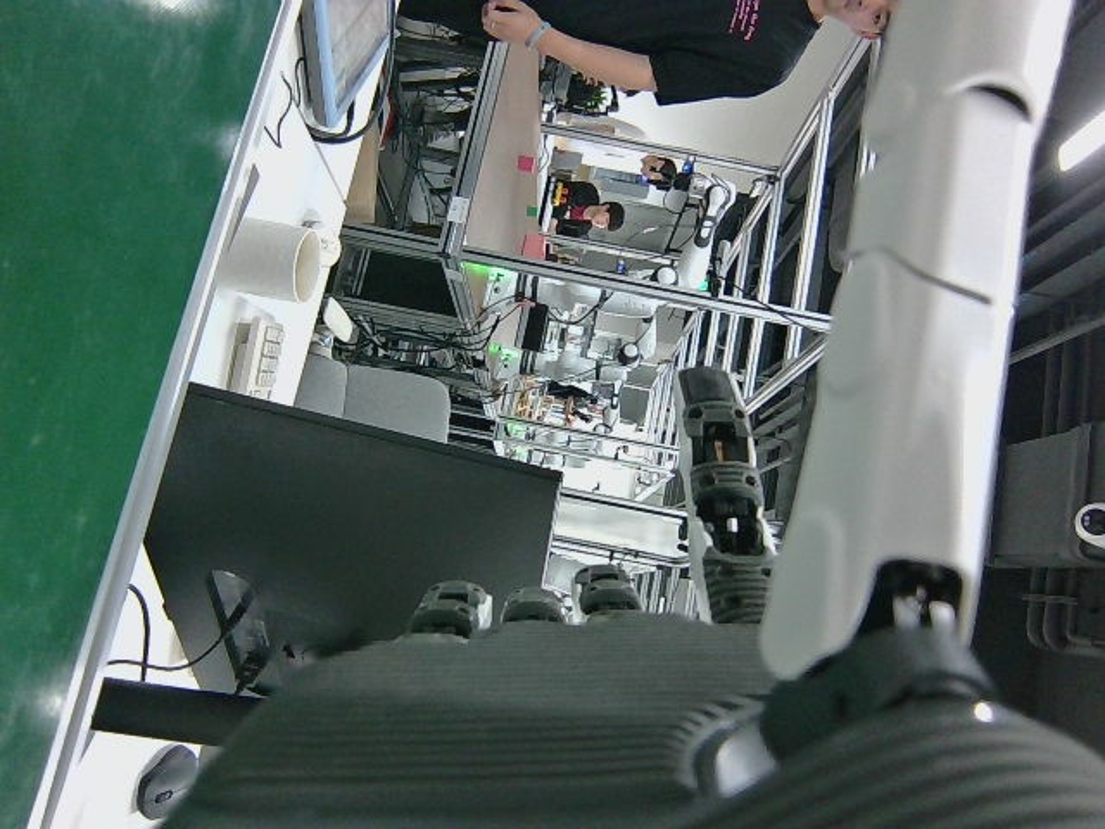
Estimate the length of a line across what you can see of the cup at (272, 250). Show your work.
True size ≈ 8.0 cm
Edge pixels: (265, 296), (277, 223)
Apparent size = √((277 - 265)² + (296 - 223)²) = 74 px
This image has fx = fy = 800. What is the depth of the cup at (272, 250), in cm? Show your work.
Distance = focal length · true size / apparent size = 800 · 8.0 / 74 = 86.5 cm
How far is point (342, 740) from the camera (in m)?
0.107
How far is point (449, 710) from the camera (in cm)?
11.2
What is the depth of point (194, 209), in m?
0.256
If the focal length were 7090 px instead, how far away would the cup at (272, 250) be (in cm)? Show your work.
Distance = focal length · true size / apparent size = 7090 · 8.0 / 74 = 766.5 cm
